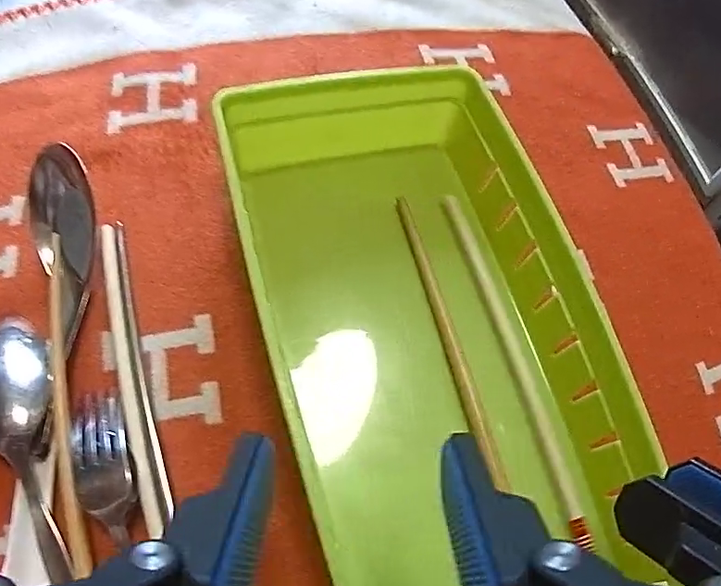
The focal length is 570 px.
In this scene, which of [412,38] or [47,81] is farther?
[412,38]

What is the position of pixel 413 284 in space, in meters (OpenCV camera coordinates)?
(0.022, -0.004, 0.239)

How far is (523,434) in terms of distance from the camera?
0.21m

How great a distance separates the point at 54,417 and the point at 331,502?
0.346ft

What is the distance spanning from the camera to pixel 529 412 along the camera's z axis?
0.719ft

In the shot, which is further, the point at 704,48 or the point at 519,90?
the point at 704,48

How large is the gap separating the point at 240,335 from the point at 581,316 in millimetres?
131

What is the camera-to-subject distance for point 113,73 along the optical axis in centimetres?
27.4

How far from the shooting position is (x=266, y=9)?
0.31 meters

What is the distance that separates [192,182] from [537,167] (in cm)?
17.3

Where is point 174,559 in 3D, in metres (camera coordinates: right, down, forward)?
(-0.029, 0.041, 0.077)

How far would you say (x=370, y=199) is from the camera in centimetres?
25.5

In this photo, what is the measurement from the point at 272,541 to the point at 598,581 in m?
0.14

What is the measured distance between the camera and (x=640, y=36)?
67.8cm

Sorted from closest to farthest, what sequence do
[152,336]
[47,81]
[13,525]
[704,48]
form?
[13,525], [152,336], [47,81], [704,48]

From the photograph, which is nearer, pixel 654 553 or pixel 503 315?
pixel 654 553

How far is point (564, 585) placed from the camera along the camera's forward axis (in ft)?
0.23

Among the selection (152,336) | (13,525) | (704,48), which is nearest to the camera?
(13,525)

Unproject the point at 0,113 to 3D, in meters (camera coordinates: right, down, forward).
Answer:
(-0.196, -0.098, 0.254)

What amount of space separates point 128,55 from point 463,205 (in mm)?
202

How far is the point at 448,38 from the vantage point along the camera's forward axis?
321 millimetres

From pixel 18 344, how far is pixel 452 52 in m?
0.28

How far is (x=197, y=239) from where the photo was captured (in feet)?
0.78
